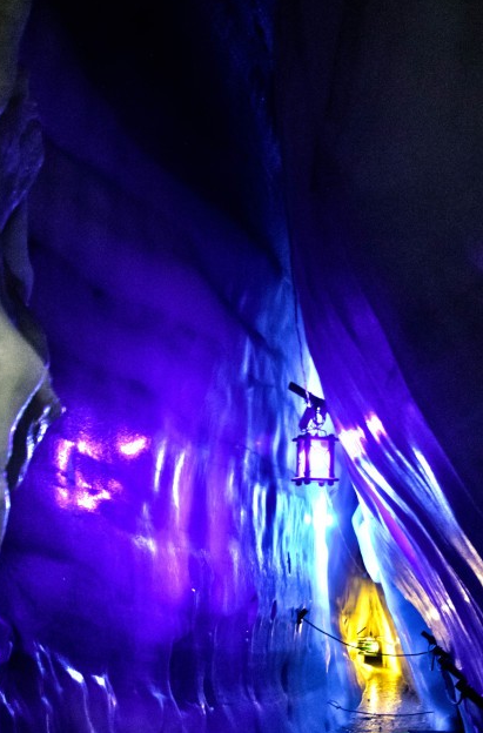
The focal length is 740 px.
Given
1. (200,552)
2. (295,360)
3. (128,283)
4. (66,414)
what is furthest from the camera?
(295,360)

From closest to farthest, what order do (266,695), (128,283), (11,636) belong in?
(11,636) < (128,283) < (266,695)

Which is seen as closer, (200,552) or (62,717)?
(62,717)

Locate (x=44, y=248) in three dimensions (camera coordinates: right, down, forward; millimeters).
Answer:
(-1154, -679, 4521)

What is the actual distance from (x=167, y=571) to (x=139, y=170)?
9.66 feet

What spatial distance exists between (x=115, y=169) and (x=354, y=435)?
465 centimetres

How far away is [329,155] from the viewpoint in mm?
5218

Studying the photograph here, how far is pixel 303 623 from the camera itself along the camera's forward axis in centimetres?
1086

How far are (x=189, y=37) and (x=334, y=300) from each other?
7.66 feet

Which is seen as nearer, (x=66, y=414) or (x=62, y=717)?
(x=62, y=717)

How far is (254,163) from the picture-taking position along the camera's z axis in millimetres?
7630

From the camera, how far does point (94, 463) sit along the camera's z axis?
4.79m

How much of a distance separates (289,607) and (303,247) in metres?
5.25

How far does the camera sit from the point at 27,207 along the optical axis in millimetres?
4160

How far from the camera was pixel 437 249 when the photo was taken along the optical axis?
13.4 feet

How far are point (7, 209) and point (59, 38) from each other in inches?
63.9

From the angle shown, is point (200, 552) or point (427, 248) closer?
point (427, 248)

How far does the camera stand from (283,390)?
956 cm

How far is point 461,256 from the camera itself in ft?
12.7

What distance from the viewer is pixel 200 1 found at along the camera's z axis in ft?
19.7

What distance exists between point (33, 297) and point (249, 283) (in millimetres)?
3588

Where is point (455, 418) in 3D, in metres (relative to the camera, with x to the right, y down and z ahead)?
(1.24, 0.30, 4.25)

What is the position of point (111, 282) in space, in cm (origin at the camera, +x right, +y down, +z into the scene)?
(-88, -56, 517)
